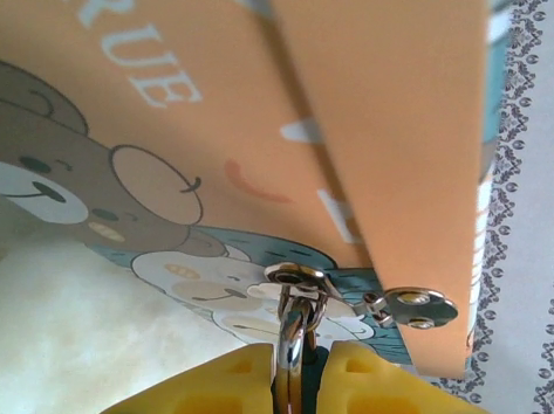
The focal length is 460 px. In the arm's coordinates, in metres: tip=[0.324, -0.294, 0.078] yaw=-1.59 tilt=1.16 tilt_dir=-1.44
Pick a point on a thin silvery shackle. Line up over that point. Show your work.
Thin silvery shackle: at (292, 330)
Going straight down, the gripper lands at: (71, 304)
Error right in the picture ≈ -0.013 m, ignoring height (the point only appears right of the landing spot because of the viewpoint)
Error up in the picture ≈ 0.019 m, ignoring height (the point only appears below the landing spot because of the viewpoint)
Picture right, in the arm's axes = (cos(yaw), sin(yaw)) = (cos(-1.59), sin(-1.59)) = (-0.019, -1.000)
Picture up, in the arm's axes = (-sin(yaw), cos(yaw)) = (1.000, -0.019)
Move = error right * picture right + error up * picture up = -0.013 * (-0.019, -1.000) + 0.019 * (1.000, -0.019) = (0.019, 0.013) m
Target = tip + move = (0.324, -0.294) + (0.019, 0.013) = (0.343, -0.281) m
Length of the move = sqrt(0.019^2 + 0.013^2) = 0.023 m
Lined up already (within 0.02 m)? 0.023 >= 0.02, so no
